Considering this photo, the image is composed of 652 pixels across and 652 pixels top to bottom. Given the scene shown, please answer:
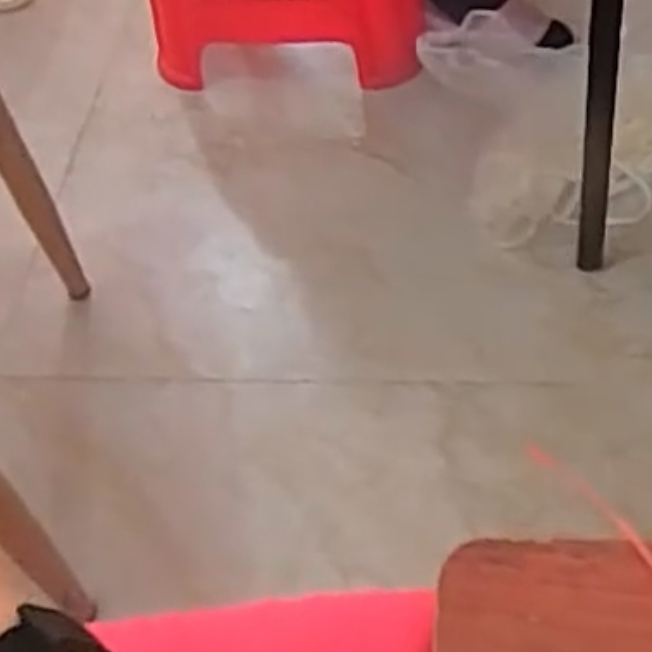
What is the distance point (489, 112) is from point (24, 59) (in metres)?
0.81

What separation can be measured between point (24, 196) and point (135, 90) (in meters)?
0.44

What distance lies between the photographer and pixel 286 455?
1.25m

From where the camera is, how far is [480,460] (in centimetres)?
120.8

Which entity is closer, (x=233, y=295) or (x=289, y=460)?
(x=289, y=460)

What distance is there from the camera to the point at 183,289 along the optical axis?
1.41 metres

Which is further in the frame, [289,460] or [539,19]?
[539,19]

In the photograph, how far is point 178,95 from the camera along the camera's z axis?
167.4 centimetres

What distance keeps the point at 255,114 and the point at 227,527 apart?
25.69 inches

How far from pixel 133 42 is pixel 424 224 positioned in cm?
60.9

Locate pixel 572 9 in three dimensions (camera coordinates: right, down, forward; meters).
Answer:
(0.370, -0.475, 1.646)

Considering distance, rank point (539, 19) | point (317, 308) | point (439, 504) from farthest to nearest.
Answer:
point (539, 19)
point (317, 308)
point (439, 504)

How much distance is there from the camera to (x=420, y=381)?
4.247 ft

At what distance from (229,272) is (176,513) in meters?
0.33

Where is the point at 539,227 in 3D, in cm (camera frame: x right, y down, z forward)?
(26.9, -12.3, 141.4)

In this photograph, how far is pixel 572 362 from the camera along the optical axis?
1.31 meters

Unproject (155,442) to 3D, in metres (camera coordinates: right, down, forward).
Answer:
(-0.186, 0.126, 1.289)

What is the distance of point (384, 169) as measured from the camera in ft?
4.99

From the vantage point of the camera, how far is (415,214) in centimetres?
144.9

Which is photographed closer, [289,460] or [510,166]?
[289,460]

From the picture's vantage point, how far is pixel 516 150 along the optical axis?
1421mm

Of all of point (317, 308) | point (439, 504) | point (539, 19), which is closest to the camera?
point (439, 504)

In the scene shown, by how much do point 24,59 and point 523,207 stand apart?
0.88 meters
